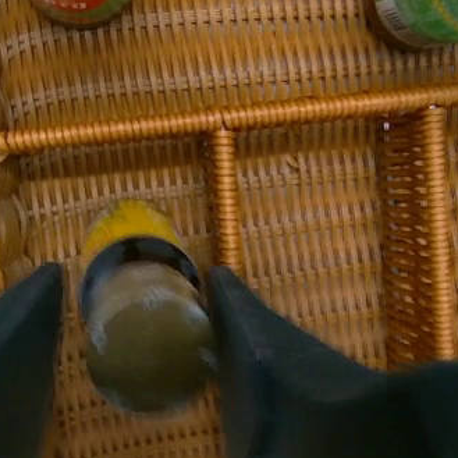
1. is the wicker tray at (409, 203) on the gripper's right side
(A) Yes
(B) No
A
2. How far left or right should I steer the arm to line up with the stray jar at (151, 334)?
0.5 cm to the right
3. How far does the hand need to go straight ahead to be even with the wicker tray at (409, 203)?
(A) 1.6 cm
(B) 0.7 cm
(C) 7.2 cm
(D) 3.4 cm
C
